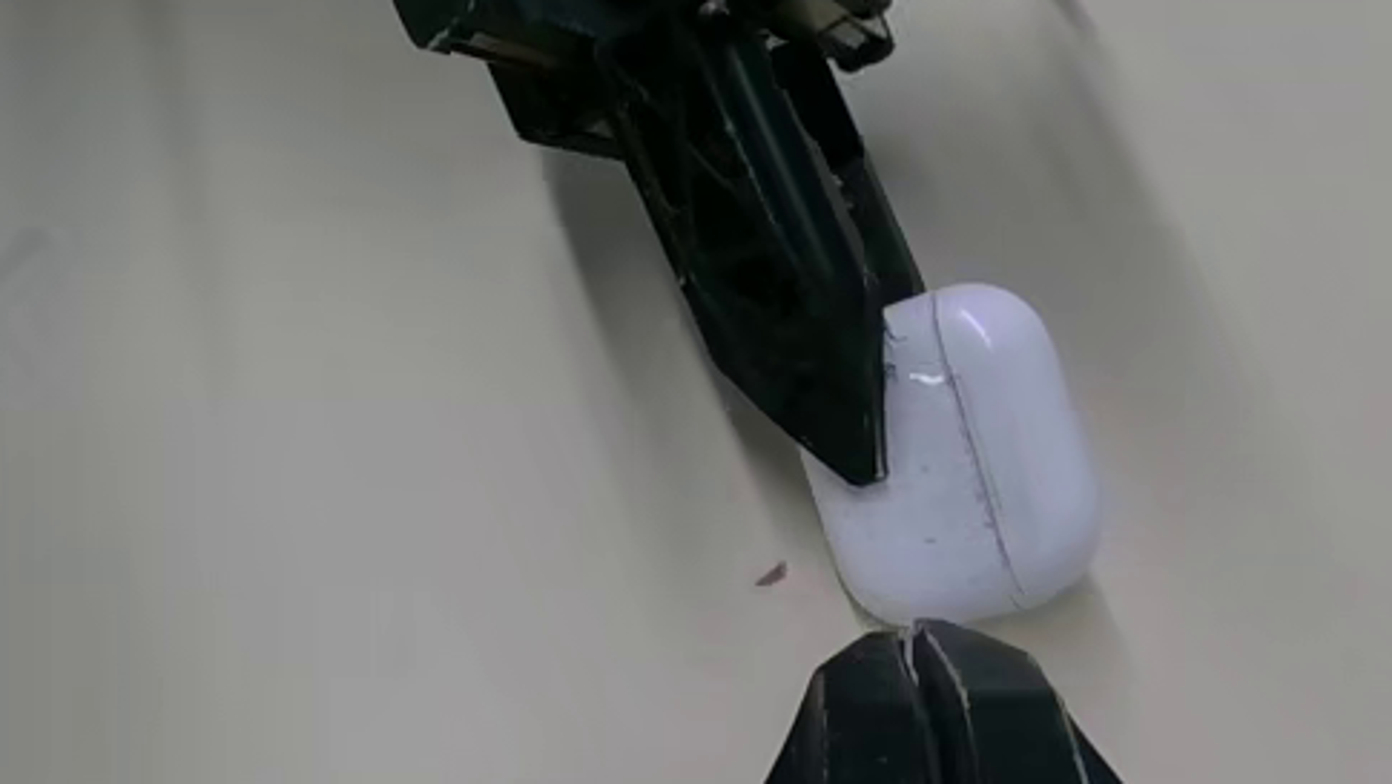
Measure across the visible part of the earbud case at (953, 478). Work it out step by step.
Actual size ~ 5.2 cm
Edges: (895, 305), (999, 615)
Apparent size = sqrt((999 - 895)**2 + (615 - 305)**2) = 327 px
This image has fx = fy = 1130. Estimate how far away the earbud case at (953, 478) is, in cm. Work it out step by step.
Depth = focal length * actual size / apparent size = 1130 * 5.2 / 327 = 18.0 cm
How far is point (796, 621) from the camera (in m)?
0.190
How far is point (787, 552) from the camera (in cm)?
19.5
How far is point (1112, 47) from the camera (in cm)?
25.0
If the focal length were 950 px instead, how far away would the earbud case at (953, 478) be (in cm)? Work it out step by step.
Depth = focal length * actual size / apparent size = 950 * 5.2 / 327 = 15.1 cm
